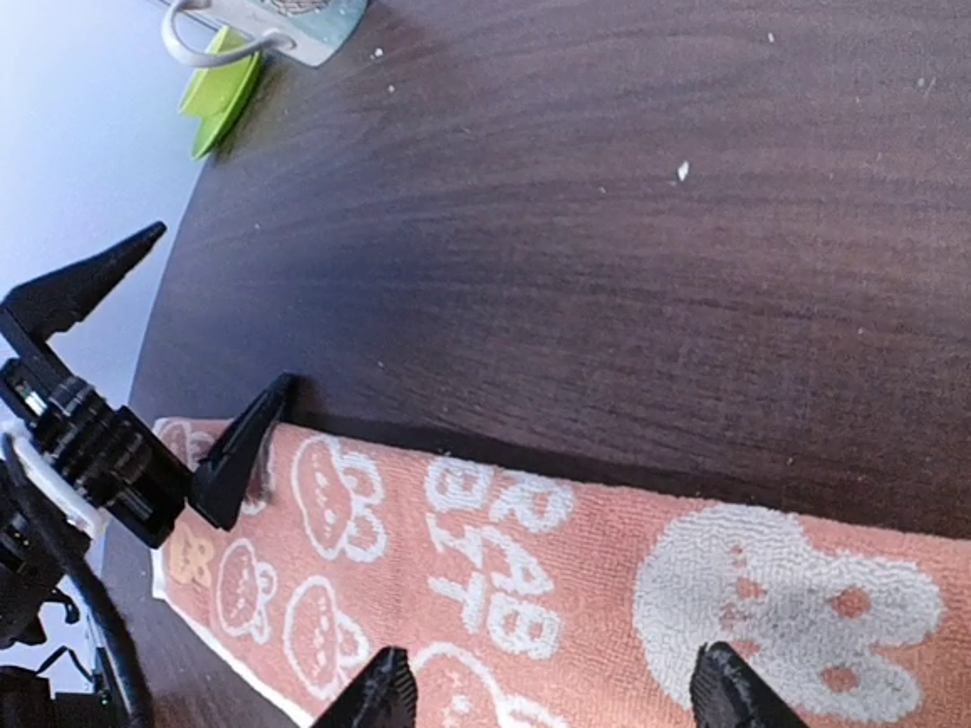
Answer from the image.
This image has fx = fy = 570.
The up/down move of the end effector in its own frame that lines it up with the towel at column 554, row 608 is 0.8 inches down.
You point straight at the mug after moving 6.9 inches to the left and 7.4 inches up.
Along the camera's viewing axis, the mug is 12.6 inches out.
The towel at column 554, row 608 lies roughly 1.7 inches from the fingertips.
